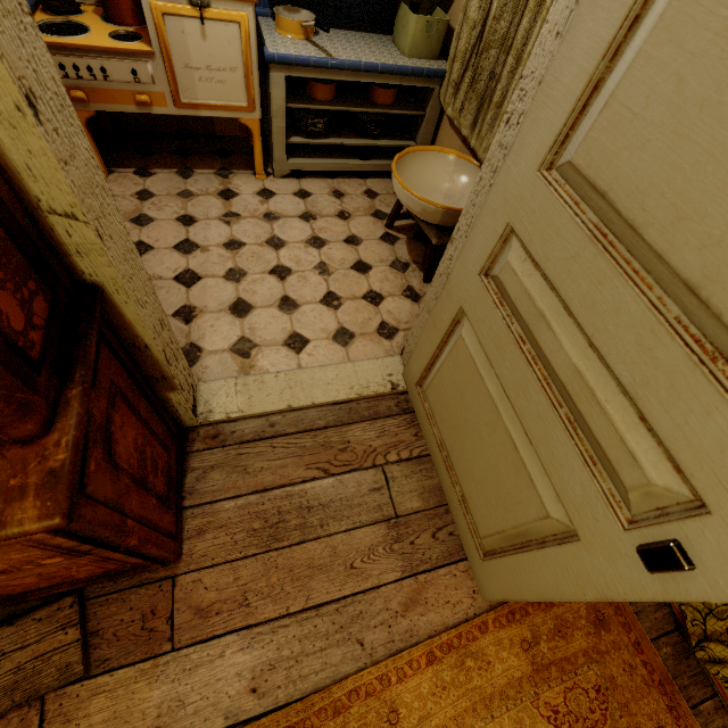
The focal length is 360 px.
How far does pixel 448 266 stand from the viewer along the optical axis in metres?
1.48

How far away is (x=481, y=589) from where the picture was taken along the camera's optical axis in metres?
1.51

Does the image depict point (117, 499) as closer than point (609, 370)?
No

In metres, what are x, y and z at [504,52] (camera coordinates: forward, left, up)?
(2.06, -0.79, 1.76)

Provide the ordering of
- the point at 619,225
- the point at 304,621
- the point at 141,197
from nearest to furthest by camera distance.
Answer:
the point at 619,225, the point at 304,621, the point at 141,197

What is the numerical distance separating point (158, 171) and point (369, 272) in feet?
5.84

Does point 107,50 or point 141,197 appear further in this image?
point 141,197

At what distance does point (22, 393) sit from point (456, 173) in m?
2.61

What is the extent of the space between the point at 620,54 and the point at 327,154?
262cm

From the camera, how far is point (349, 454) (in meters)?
1.79

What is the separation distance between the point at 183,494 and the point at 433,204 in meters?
1.96

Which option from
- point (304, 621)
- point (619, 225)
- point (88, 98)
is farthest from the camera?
point (88, 98)

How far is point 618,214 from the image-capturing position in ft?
2.50

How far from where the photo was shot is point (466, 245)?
1287mm

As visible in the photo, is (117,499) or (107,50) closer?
(117,499)

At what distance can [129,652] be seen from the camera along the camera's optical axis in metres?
1.27

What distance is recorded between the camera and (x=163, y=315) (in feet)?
4.43

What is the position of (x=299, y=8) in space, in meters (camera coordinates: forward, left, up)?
(2.48, 0.44, 2.42)

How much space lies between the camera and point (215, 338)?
6.63 ft

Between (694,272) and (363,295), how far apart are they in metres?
1.85

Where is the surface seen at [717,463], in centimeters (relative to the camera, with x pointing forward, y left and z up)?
(65, -63, -18)

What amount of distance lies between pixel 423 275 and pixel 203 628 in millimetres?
2215

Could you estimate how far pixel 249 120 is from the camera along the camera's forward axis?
8.27ft
